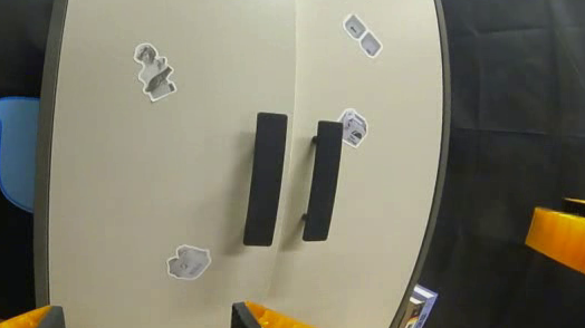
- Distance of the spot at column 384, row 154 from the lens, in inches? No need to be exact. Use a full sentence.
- The depth of the spot at column 384, row 154 is 17 in.
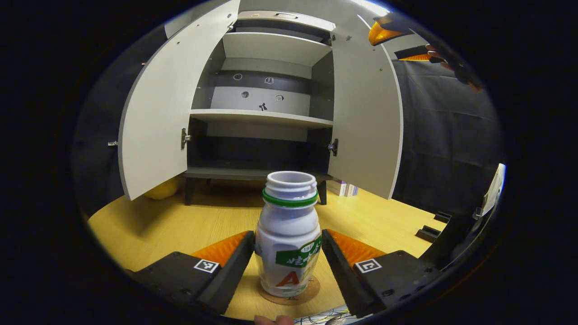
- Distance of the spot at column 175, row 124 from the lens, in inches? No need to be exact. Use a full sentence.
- The depth of the spot at column 175, row 124 is 10 in.
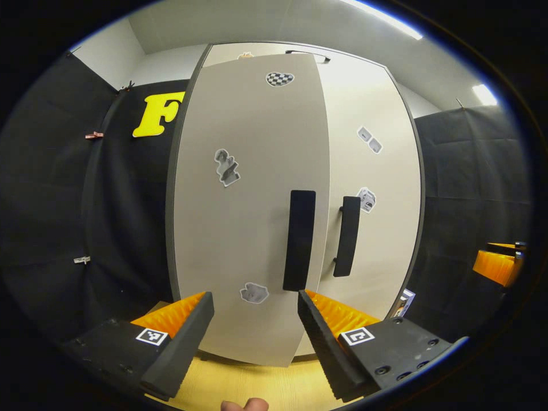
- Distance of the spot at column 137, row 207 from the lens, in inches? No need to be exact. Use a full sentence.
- The depth of the spot at column 137, row 207 is 27 in.
